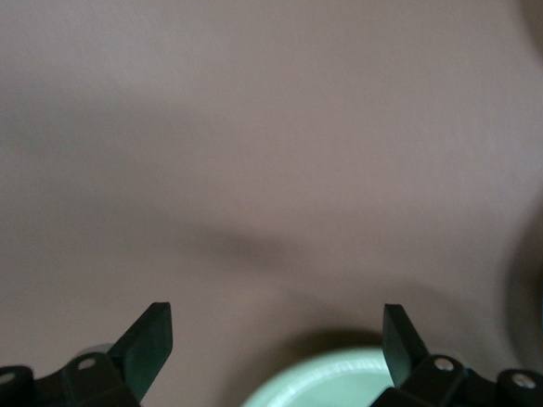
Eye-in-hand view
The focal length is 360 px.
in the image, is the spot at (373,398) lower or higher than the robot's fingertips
lower
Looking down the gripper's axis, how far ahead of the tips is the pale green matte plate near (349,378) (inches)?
2.9
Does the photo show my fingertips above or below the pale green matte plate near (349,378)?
above
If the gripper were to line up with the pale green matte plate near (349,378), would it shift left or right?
right
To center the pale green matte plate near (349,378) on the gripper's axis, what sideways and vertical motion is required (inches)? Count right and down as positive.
[1.7, 2.9]
